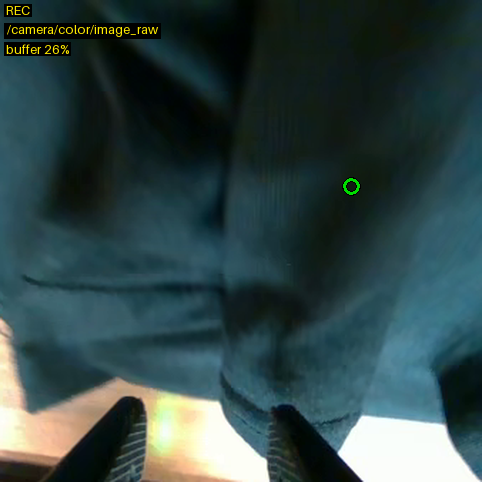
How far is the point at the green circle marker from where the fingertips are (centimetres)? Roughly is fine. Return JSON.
{"estimate_cm": 6}
